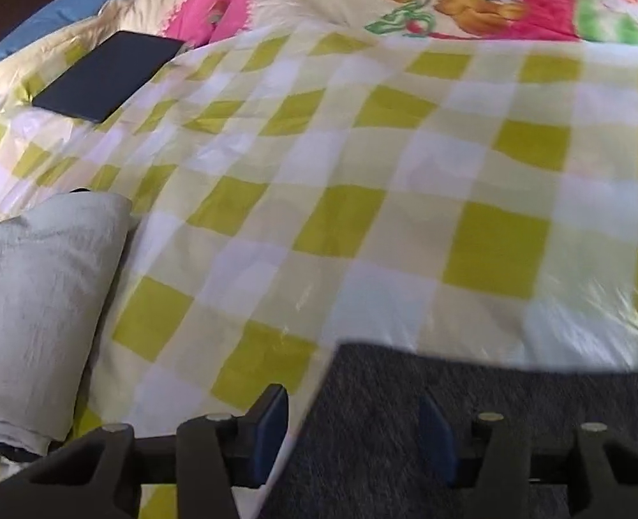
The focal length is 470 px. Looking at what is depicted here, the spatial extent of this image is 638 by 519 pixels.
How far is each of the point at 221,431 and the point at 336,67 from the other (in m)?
0.397

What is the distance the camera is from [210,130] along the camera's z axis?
45.2 centimetres

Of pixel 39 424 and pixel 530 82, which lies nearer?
pixel 39 424

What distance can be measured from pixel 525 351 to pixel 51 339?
29.8 cm

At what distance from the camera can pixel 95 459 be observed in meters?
0.073

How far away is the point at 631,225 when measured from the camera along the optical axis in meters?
0.231

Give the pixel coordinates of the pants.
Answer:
(549, 429)

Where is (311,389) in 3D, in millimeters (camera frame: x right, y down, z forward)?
(-5, 67, 242)

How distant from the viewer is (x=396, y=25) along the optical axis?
1.692ft

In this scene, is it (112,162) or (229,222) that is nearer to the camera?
(229,222)

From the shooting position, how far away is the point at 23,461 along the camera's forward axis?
28.4cm

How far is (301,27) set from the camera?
51.5 cm

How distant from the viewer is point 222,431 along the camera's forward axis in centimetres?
9.1

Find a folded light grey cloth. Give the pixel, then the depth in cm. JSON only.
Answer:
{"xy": [20, 315], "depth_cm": 30.8}

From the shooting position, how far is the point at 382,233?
11.31 inches

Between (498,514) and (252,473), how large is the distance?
0.156 feet

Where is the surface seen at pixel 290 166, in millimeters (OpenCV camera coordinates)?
(-22, -72, 365)

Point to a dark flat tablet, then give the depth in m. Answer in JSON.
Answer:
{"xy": [109, 75], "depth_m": 0.653}

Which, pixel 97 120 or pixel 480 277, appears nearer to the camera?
pixel 480 277

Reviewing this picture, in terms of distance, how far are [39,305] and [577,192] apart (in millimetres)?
376
